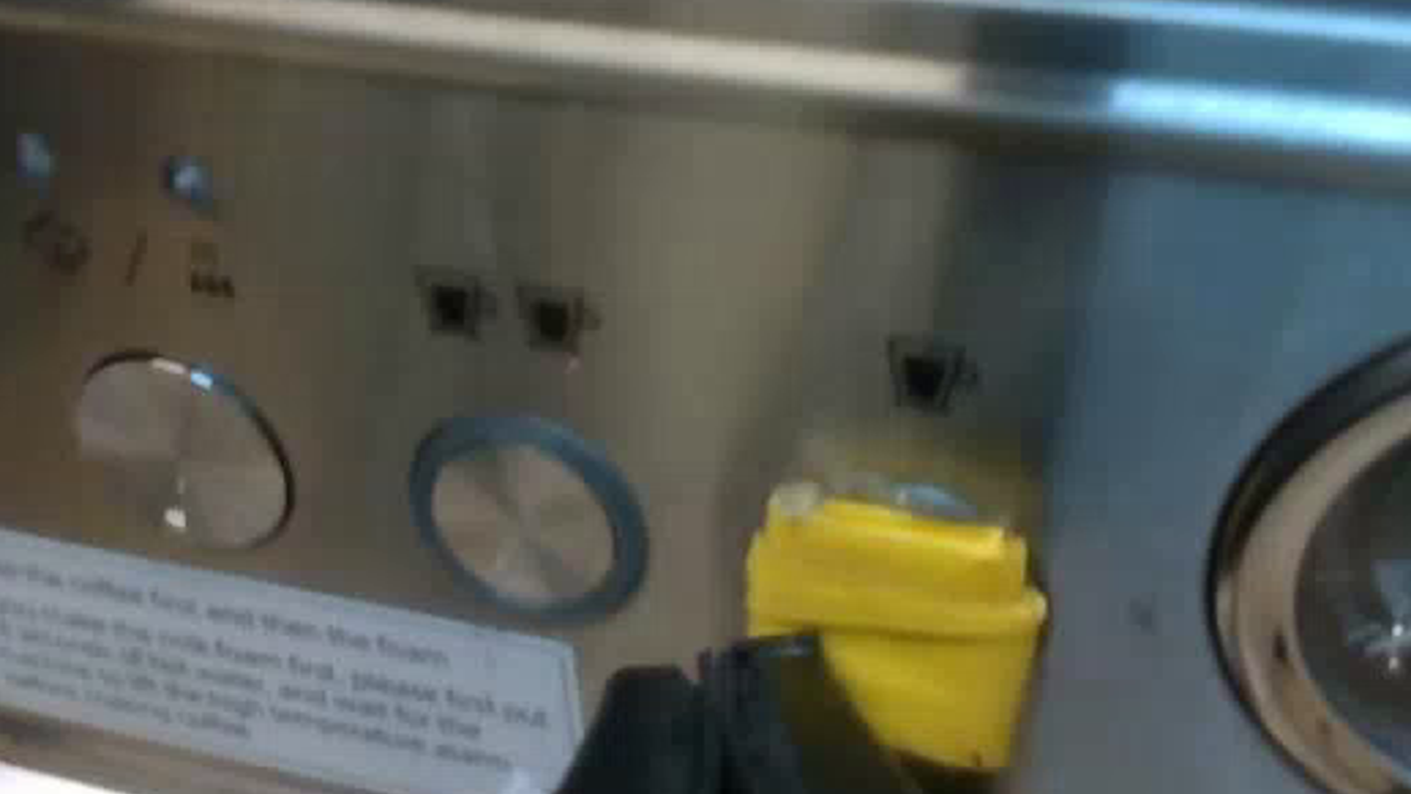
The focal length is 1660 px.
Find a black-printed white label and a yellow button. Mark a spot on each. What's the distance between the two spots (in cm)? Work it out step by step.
Black-printed white label: pixel (236, 661), depth ≈ 15.4 cm
Yellow button: pixel (893, 587), depth ≈ 12.5 cm
Offset across the image ≈ 5.8 cm
Depth offset = 15.4 − 12.5 = 2.9 cm
Total distance = √(offset across the image² + depth offset²) = √(5.8² + 2.9²) = 6.5 cm
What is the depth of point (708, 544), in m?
0.13
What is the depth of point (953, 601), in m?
0.12
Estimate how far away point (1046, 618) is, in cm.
12.7
